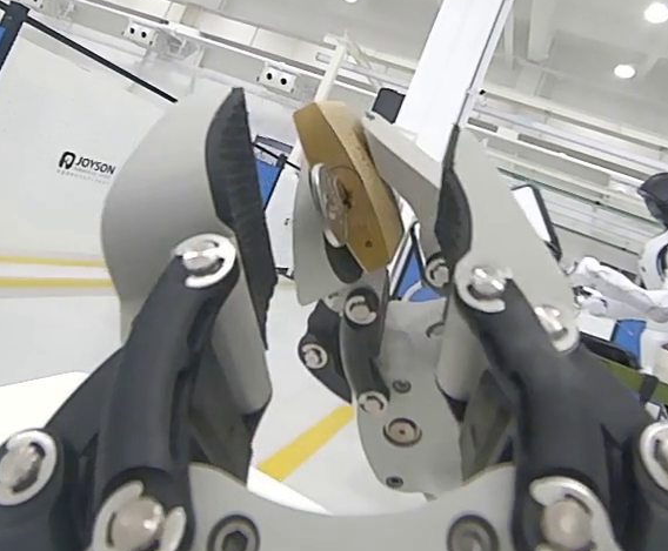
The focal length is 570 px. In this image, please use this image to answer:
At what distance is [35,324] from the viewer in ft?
7.92

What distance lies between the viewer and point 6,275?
2.73 meters

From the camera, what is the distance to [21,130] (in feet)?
8.19

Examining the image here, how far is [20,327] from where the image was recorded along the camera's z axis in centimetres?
233.2

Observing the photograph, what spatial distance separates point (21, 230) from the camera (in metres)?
2.80

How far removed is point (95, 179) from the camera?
305.3cm

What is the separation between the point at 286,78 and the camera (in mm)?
6556

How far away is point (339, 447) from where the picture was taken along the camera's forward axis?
260.2cm

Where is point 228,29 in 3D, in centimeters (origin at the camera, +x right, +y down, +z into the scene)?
(-130.9, -294.9, 649.0)

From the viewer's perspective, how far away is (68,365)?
2.23m

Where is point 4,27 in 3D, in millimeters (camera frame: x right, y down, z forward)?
(-1343, -983, 2163)
